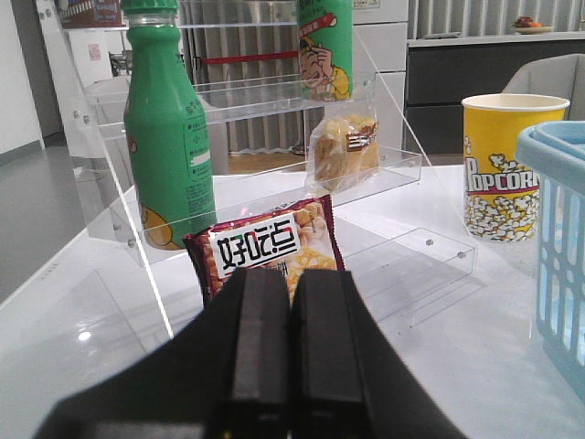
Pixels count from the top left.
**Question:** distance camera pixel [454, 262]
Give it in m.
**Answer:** About 0.539 metres.

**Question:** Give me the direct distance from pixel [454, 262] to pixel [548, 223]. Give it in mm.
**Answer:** About 195 millimetres.

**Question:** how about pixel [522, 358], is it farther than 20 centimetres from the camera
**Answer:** Yes.

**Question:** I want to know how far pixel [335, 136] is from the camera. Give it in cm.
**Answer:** About 47.1 centimetres.

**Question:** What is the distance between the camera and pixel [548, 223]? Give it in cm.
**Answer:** About 35.3 centimetres.

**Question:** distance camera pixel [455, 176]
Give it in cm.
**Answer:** About 85.1 centimetres.

